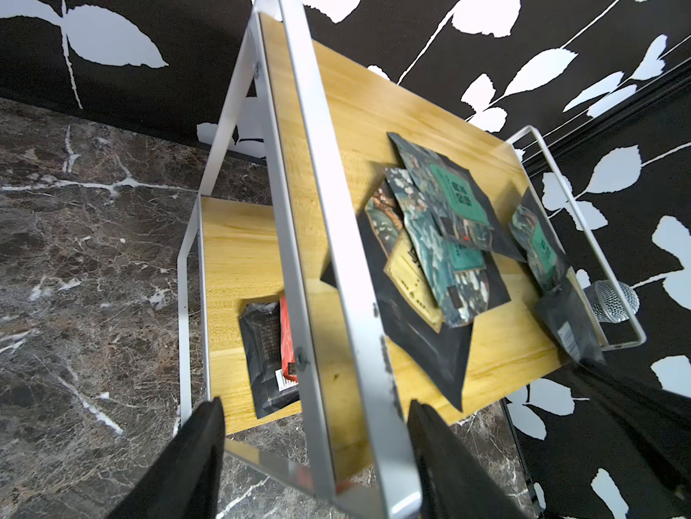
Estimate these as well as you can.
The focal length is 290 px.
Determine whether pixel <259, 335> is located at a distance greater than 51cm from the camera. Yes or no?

No

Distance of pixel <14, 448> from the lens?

25.1cm or so.

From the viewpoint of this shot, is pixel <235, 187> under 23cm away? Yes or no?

No

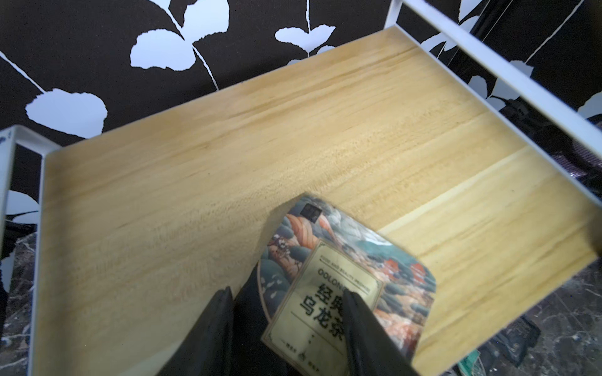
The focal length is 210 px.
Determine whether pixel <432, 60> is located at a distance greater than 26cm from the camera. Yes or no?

No

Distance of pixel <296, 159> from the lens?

13.3cm or so.

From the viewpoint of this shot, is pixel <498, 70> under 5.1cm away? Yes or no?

No

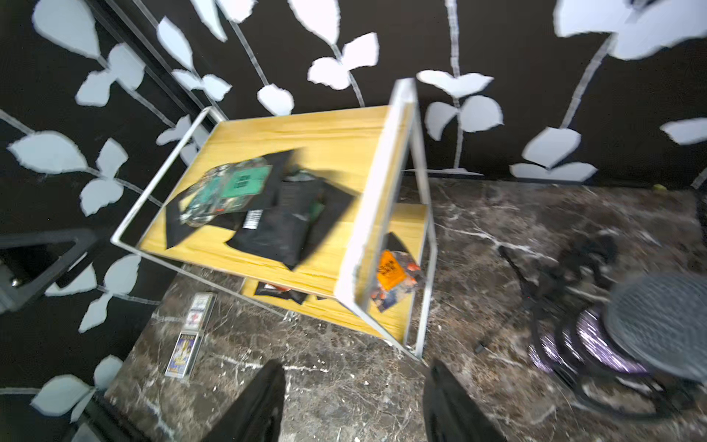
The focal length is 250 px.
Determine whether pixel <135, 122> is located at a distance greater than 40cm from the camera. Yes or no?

Yes

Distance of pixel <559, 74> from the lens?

37.8cm or so.

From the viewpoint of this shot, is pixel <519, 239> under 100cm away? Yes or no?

Yes

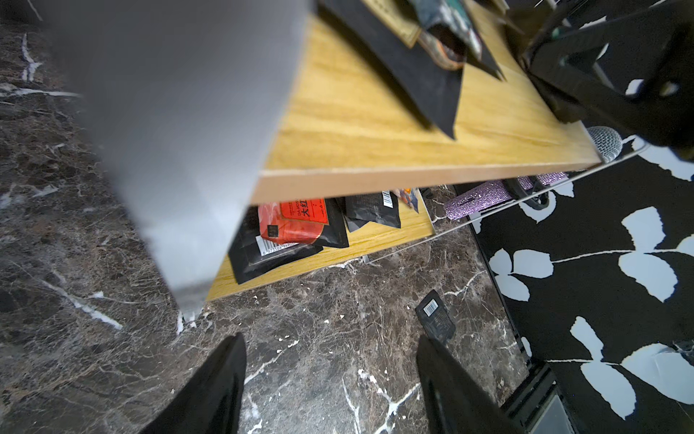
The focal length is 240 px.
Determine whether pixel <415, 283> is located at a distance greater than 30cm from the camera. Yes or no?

Yes

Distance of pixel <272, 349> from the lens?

32.6cm or so.

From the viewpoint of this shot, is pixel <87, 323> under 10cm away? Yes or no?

No

